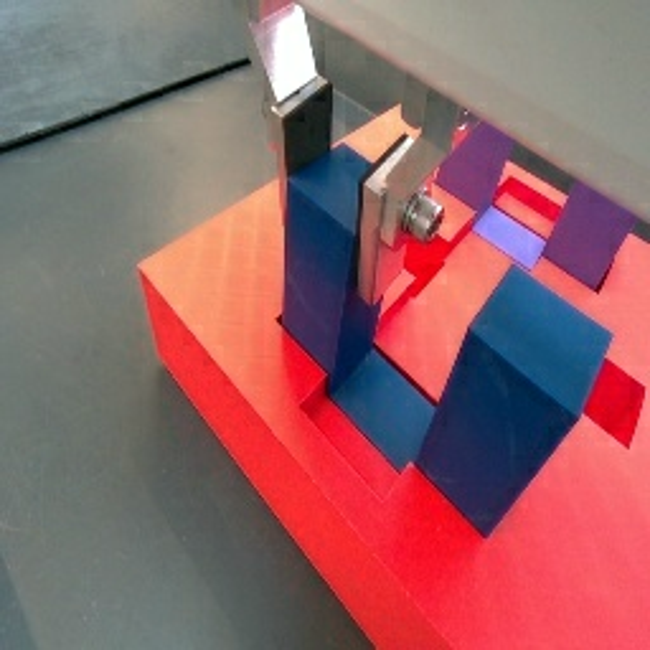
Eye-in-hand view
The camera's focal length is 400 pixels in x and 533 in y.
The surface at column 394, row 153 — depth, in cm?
about 11.7 centimeters
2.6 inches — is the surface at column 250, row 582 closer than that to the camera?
no
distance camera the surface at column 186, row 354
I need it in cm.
about 18.4 centimeters
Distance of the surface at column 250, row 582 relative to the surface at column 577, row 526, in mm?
about 127 millimeters
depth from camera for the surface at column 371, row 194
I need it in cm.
about 11.2 centimeters
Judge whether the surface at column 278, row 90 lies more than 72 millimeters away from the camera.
yes
